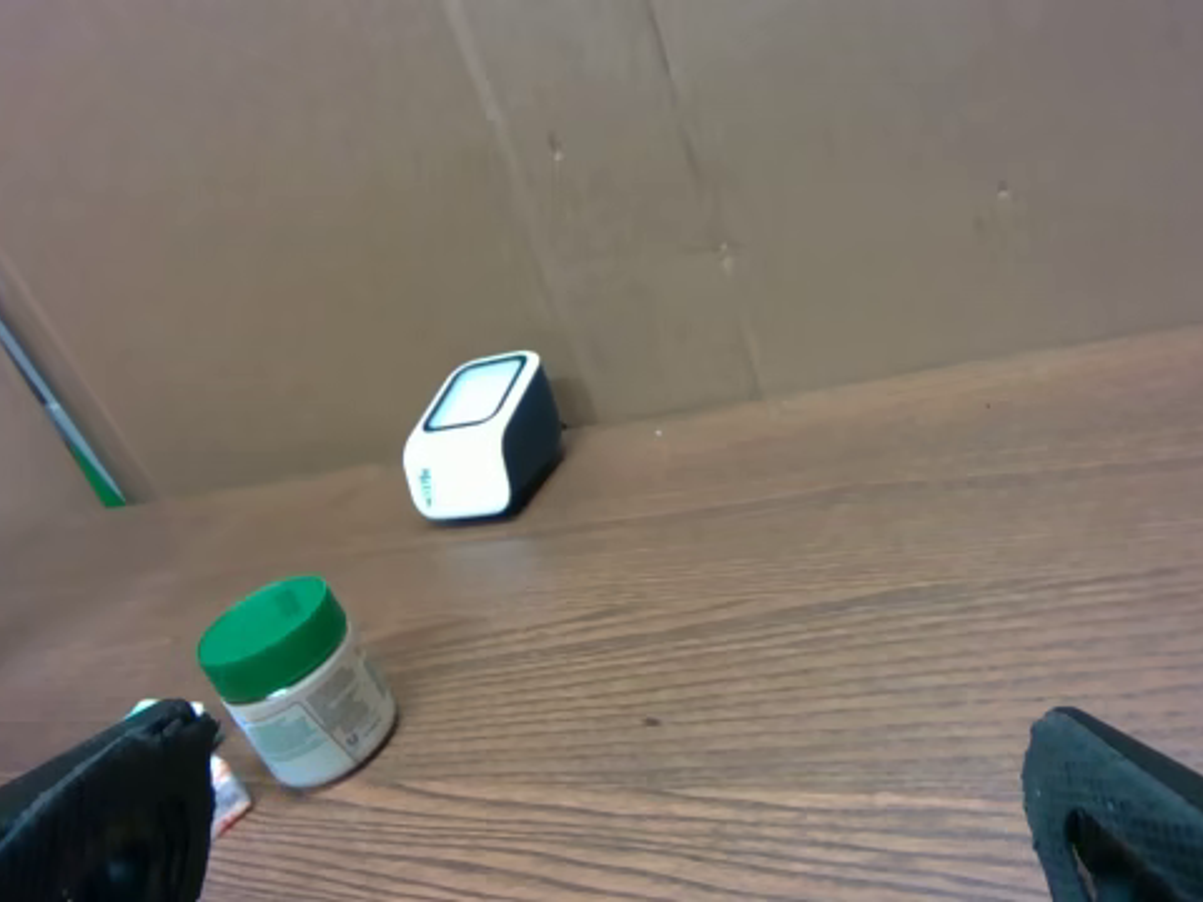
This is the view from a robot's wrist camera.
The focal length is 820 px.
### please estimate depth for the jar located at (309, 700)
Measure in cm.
It's about 37.5 centimetres away.

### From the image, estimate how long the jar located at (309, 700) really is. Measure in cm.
Approximately 9.9 centimetres.

